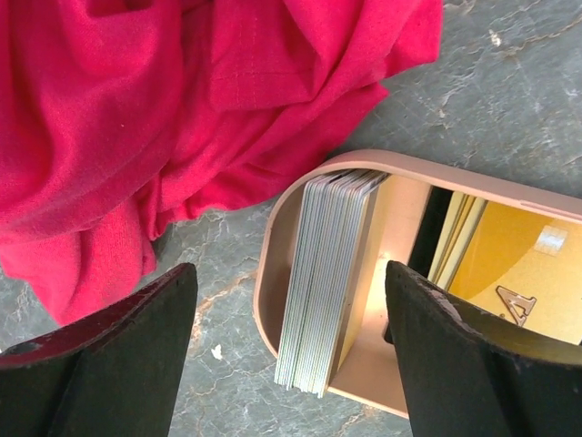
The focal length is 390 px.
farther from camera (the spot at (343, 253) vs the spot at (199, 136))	the spot at (199, 136)
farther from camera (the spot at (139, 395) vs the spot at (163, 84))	the spot at (163, 84)
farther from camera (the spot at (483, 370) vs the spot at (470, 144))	the spot at (470, 144)
